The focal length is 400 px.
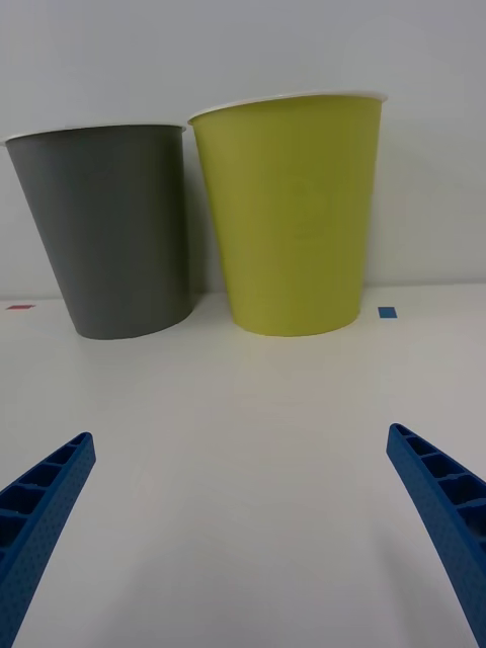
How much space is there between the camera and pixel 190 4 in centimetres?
46.4

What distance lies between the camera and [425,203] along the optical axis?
0.518 metres

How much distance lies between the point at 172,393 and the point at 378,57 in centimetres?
44.5

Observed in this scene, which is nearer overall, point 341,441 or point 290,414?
point 341,441

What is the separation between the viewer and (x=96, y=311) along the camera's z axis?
0.465 meters

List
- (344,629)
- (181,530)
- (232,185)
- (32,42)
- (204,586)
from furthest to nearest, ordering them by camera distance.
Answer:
(32,42) → (232,185) → (181,530) → (204,586) → (344,629)

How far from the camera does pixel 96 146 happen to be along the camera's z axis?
0.383m

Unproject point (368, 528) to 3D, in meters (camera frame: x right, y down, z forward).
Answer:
(0.065, 0.105, 0.204)

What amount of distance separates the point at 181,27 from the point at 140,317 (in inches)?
13.93

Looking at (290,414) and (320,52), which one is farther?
(320,52)

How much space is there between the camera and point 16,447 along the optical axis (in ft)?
0.969

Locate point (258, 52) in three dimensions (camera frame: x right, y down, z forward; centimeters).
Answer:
(2.1, -32.8, 47.2)

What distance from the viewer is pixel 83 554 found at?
0.672 feet

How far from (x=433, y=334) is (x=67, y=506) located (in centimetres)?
38.2

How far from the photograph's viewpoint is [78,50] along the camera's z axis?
504 mm

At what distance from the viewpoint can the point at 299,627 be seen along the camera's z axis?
6.40 inches

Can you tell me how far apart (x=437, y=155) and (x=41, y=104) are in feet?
1.742

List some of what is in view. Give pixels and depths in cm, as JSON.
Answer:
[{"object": "light green bin", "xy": [289, 219], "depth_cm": 38.1}, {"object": "gray bin", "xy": [112, 234], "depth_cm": 42.5}]
